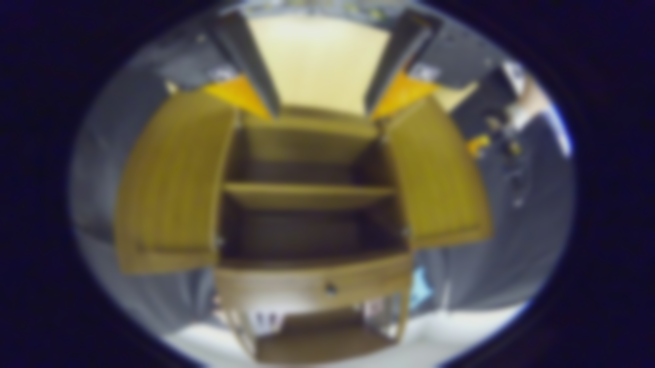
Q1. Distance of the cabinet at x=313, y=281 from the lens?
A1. That's 0.111 m.

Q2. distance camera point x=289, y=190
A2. Somewhere near 0.148 m.

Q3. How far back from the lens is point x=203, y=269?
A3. The camera is 0.247 m from point x=203, y=269.

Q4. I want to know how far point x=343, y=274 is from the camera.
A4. 0.119 m, roughly.

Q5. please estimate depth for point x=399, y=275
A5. Around 0.129 m.

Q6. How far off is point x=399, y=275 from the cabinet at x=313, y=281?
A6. Roughly 0.082 m.

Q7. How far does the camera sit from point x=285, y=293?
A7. I'd estimate 0.102 m.

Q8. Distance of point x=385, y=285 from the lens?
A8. 0.123 m or so.

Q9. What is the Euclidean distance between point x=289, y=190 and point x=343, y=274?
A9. Best guess: 0.095 m.

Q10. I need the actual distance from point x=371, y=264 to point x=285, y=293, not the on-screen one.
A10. Around 0.076 m.

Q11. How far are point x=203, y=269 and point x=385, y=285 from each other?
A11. About 0.357 m.

